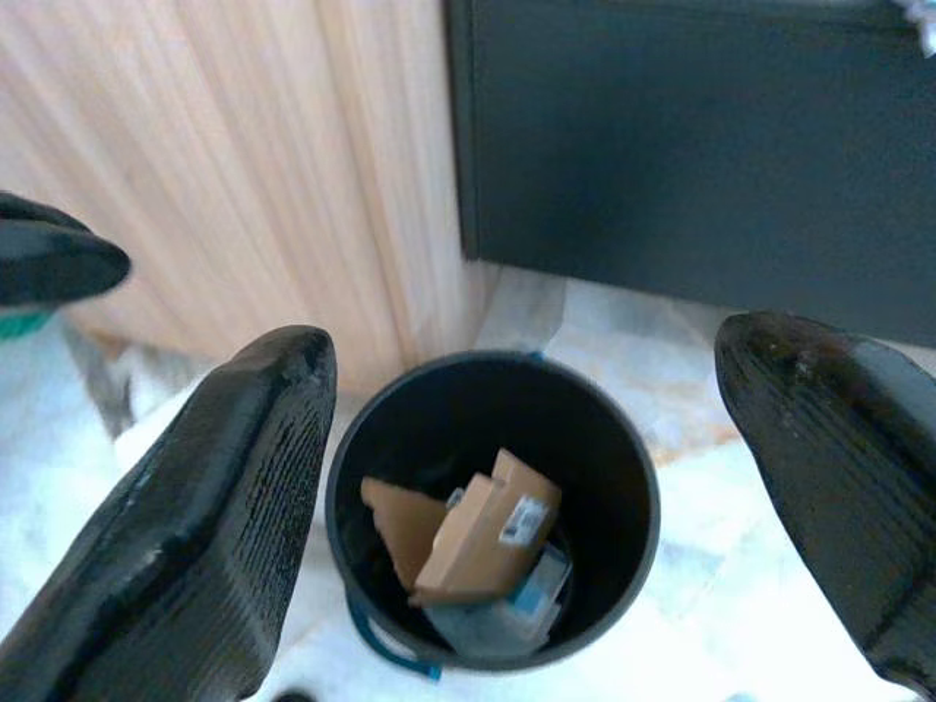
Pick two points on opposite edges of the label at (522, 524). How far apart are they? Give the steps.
Actual size ≈ 5.0 cm
Edge pixels: (513, 545), (535, 499)
Apparent size = √((535 - 513)² + (545 - 499)²) = 51 px
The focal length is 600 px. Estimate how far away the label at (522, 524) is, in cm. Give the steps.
Depth = focal length × actual size / apparent size = 600 × 5.0 / 51 = 58.8 cm
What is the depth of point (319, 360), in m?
0.09
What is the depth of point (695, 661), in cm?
67.1
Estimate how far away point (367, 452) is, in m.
0.57
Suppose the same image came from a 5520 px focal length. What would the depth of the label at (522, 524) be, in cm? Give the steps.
Depth = focal length × actual size / apparent size = 5520 × 5.0 / 51 = 541.2 cm
